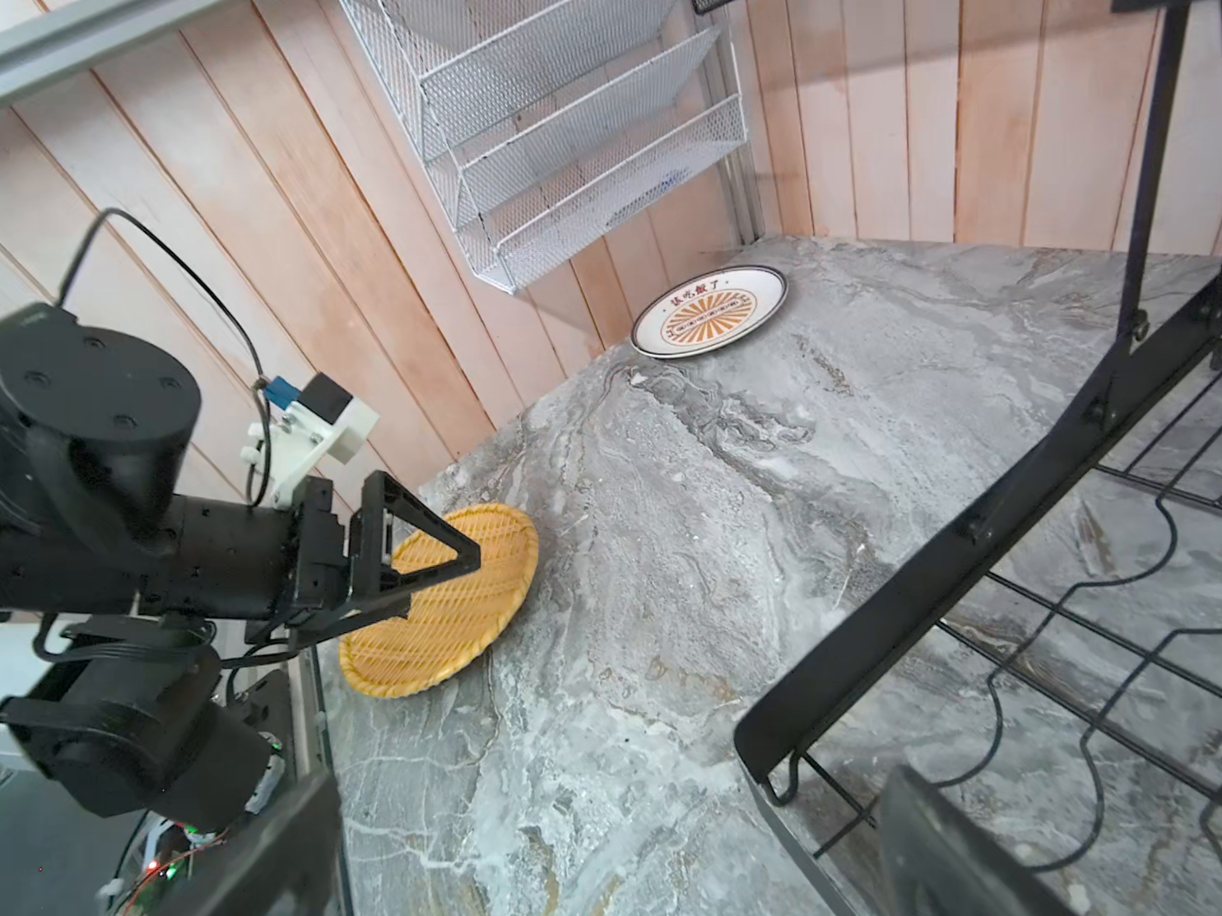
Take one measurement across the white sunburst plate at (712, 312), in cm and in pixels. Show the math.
Real size ~ 18.3 cm
Edges: (631, 343), (787, 281)
Size in the image = sqrt((787 - 631)**2 + (343 - 281)**2) = 168 px
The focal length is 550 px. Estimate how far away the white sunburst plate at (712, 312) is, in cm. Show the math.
Distance = focal length * real size / size in the image = 550 * 18.3 / 168 = 59.9 cm
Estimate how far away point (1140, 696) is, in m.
0.237
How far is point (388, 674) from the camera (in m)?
0.403
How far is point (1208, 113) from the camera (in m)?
0.393
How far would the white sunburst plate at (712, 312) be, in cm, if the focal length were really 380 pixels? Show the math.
Distance = focal length * real size / size in the image = 380 * 18.3 / 168 = 41.4 cm
